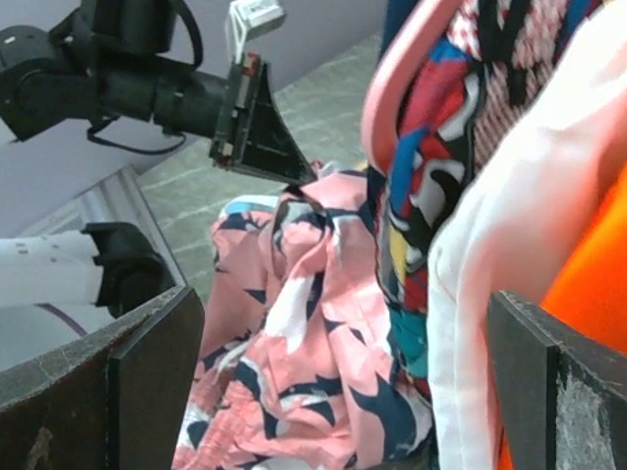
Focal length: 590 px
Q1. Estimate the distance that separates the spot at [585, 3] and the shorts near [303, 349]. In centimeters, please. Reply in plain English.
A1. The direct distance between the spot at [585, 3] and the shorts near [303, 349] works out to 38.6 cm.

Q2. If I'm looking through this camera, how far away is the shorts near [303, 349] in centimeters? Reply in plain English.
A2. From the viewpoint of this photo, the shorts near [303, 349] is 52.5 cm away.

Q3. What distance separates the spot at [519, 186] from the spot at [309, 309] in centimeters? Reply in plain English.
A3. In the real scene, the spot at [519, 186] and the spot at [309, 309] are separated by 35.0 cm, point to point.

